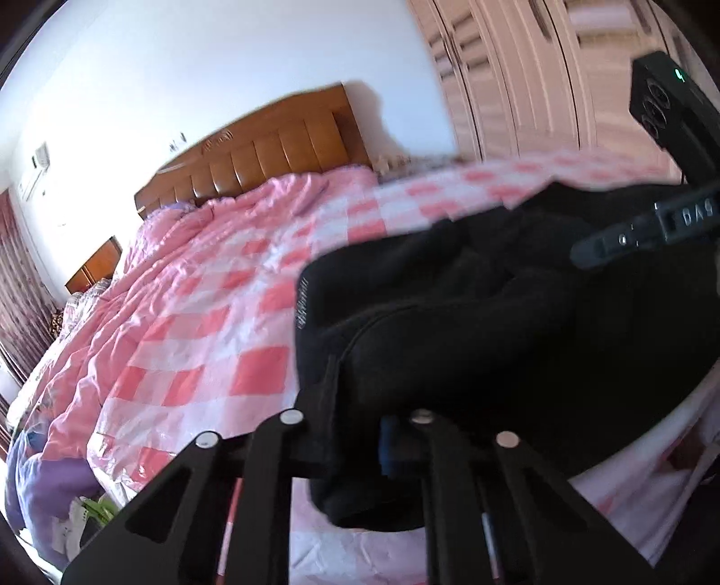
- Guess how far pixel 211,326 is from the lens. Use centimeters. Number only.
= 33.9
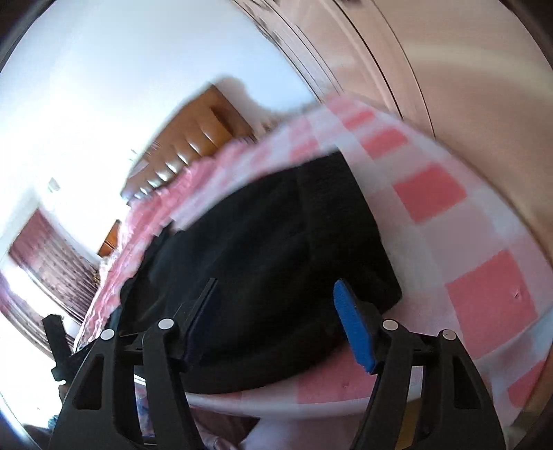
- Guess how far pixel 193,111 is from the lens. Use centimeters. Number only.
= 155.1
